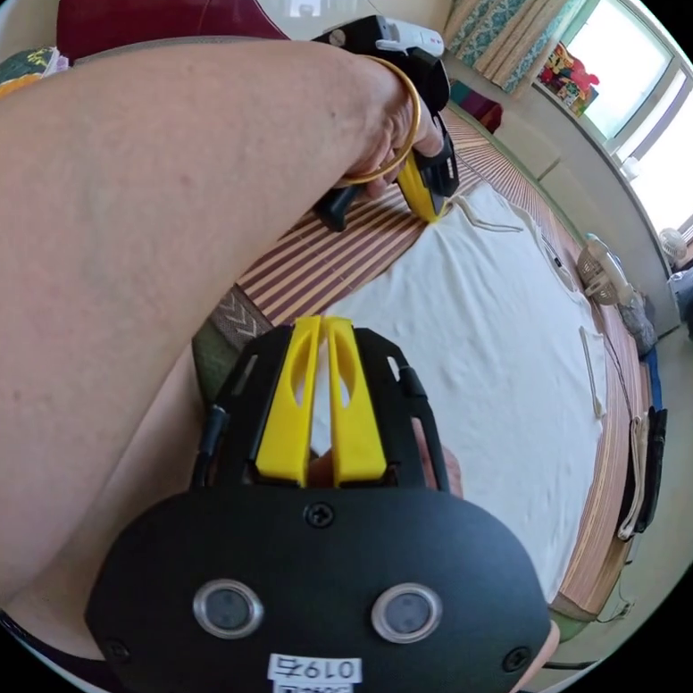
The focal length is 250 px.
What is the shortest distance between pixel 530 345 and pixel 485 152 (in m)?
1.267

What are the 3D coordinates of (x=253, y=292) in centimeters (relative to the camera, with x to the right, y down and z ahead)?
(-10.7, -6.1, 27.0)

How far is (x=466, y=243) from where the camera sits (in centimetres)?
44.2

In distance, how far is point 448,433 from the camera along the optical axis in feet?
1.038

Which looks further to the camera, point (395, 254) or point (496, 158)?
point (496, 158)

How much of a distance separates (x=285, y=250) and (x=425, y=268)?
0.215m

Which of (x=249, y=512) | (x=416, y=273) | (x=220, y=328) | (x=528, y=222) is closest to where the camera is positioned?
(x=249, y=512)

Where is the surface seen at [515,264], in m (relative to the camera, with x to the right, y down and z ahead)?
(0.418, -0.185, 0.516)

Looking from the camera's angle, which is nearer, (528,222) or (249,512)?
(249,512)

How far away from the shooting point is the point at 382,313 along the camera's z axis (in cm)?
31.8

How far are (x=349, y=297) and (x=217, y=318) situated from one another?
158 mm

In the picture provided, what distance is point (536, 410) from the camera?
406 millimetres

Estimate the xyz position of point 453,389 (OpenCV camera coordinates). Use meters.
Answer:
(0.150, 0.062, 0.337)

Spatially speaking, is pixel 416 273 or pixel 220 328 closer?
pixel 220 328

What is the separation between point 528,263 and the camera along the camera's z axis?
22.03 inches

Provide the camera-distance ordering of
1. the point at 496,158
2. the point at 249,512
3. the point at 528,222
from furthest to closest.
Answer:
the point at 496,158, the point at 528,222, the point at 249,512

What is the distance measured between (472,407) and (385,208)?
0.354 meters

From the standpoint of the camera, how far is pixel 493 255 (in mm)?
476

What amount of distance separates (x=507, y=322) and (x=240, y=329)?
1.508ft

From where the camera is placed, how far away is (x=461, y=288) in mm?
393

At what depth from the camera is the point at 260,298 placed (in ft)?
0.889

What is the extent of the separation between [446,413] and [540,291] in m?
0.493

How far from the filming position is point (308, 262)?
0.307 m
